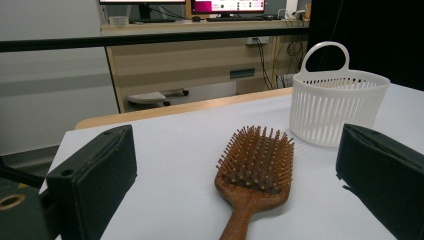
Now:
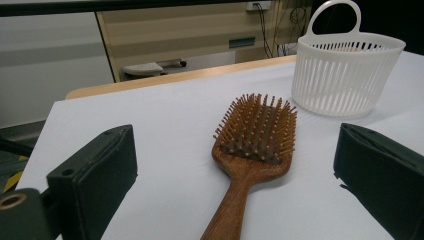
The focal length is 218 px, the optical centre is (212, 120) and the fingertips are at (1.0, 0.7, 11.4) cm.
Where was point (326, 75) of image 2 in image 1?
[320, 109]
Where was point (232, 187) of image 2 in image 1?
[234, 215]
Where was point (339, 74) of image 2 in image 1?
[332, 108]
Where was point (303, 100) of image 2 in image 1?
[300, 131]
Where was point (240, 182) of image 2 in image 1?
[241, 211]
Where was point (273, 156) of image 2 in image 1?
[272, 186]
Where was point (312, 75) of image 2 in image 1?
[307, 108]
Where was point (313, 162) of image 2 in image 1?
[311, 191]
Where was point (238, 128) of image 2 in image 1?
[239, 159]
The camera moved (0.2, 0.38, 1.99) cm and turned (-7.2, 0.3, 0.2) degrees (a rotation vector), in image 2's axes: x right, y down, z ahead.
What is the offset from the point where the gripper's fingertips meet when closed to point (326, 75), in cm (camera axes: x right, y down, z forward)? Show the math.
In image 1: (320, 109)
Lens distortion: small
Without the rotation = (320, 109) rotated by (7.2, -0.3, -0.2) degrees = (320, 81)
Parallax in x = 320 − 326 = -6 px, too small to triangulate
Estimated depth ≈ 28.0 cm
Right of the camera ≈ 14.8 cm
Down from the camera ≈ -5.8 cm
From the fingertips = (right, down, depth) − fingertips = (14.8, -5.8, 28.0) − (1.0, 0.7, 11.4) = (13.8, -6.5, 16.6) cm
Would closing now pinch that exact spot? no
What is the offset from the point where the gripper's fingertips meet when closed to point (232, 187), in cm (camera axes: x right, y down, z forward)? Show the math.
In image 1: (234, 215)
Lens distortion: small
Without the rotation = (234, 215) rotated by (7.2, -0.3, -0.2) degrees = (232, 184)
Parallax in y = 184 − 187 = -3 px, too small to triangulate
Estimated depth ≈ 19.0 cm
Right of the camera = (x − centre x) × depth / focal length = (232 − 212) × 19.0 / 218 = 1.7 cm
Down from the camera = (y − centre y) × depth / focal length = (187 − 120) × 19.0 / 218 = 5.8 cm
From the fingertips = (right, down, depth) − fingertips = (1.7, 5.8, 19.0) − (1.0, 0.7, 11.4) = (0.7, 5.1, 7.6) cm
Would closing now pinch that exact spot? no
